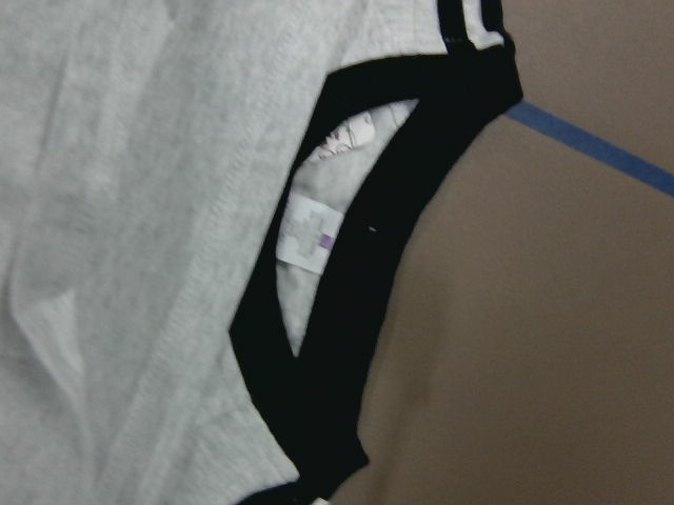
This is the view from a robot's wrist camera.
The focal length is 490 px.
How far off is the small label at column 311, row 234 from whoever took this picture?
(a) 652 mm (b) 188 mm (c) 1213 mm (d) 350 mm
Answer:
(b)
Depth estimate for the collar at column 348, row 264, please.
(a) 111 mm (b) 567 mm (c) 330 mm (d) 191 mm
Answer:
(d)
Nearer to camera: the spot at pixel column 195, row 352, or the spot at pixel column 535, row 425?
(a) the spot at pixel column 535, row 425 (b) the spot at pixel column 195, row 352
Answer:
(b)
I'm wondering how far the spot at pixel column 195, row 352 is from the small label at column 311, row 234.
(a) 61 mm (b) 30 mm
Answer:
(a)
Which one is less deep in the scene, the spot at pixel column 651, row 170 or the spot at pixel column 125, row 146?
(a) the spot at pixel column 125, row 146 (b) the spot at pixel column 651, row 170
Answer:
(a)
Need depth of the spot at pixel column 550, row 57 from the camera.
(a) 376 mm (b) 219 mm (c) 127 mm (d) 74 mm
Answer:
(b)
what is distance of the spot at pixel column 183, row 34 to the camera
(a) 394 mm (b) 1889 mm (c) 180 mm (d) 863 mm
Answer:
(c)
